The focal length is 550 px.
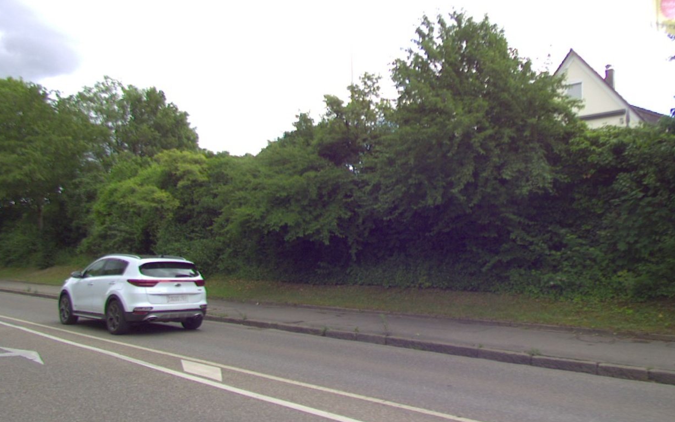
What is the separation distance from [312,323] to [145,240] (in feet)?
61.9

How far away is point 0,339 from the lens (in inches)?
413

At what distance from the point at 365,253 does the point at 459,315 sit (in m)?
6.44

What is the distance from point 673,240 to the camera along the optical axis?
9979mm

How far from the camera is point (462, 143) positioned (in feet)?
44.7

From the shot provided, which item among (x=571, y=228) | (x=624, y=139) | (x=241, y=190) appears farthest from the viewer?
(x=241, y=190)

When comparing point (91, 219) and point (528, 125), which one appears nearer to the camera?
point (528, 125)

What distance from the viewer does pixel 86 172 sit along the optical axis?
128 ft

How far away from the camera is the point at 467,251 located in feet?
55.1

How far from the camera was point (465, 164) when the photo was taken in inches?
462

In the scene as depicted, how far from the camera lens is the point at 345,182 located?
16.6m

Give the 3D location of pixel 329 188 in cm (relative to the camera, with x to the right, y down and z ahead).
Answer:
(-21, -64, 1659)

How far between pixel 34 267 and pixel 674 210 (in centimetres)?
4094

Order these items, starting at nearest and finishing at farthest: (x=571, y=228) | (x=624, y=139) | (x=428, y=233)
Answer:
1. (x=624, y=139)
2. (x=571, y=228)
3. (x=428, y=233)

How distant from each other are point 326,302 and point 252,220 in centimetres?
344

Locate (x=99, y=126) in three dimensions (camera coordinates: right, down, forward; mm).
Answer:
(-17939, -6186, 44115)

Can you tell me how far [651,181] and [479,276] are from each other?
4.60 m

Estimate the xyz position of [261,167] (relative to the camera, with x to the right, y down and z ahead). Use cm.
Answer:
(-239, -133, 1803)

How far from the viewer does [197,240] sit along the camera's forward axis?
77.4 feet

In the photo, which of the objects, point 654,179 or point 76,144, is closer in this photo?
point 654,179

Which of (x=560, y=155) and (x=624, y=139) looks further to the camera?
(x=560, y=155)

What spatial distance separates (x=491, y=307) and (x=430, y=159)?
11.8 feet

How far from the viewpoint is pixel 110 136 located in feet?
126
